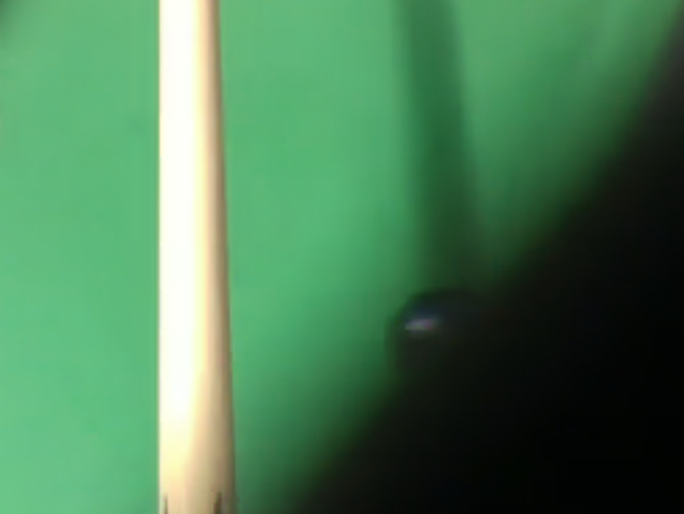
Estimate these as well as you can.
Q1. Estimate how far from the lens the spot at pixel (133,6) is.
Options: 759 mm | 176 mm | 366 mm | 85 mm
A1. 366 mm

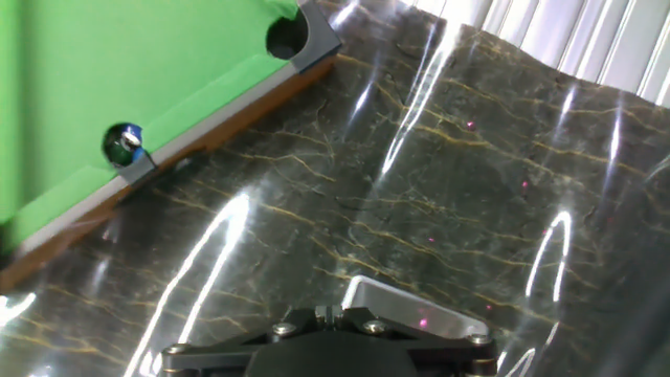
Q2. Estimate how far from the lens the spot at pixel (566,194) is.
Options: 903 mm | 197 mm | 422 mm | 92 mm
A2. 422 mm

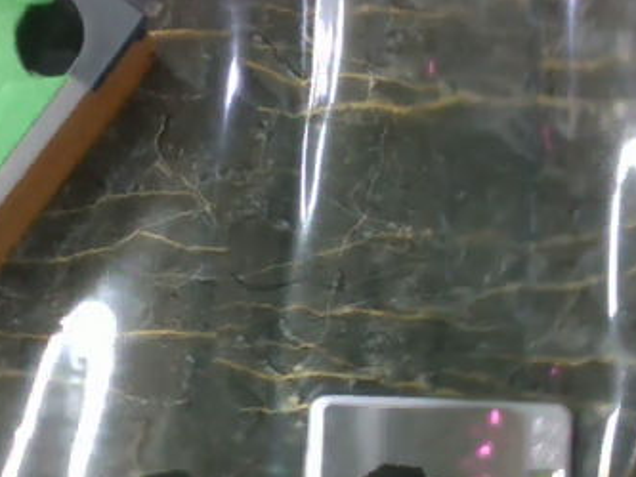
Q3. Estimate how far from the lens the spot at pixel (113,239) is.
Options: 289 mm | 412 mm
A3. 412 mm

